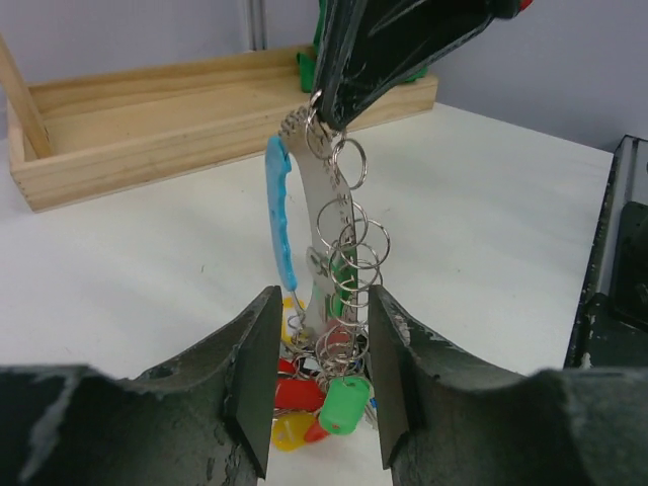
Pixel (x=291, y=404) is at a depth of 25.4 cm.
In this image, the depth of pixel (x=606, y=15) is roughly 53.1 cm.
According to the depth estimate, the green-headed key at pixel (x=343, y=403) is 21.1 cm from the camera.
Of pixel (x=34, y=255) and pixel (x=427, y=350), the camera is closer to pixel (x=427, y=350).
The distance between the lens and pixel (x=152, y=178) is 46.0 cm.
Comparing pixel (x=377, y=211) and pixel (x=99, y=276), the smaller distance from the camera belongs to pixel (x=99, y=276).
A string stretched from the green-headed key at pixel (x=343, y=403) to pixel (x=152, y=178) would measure 36.6 cm.
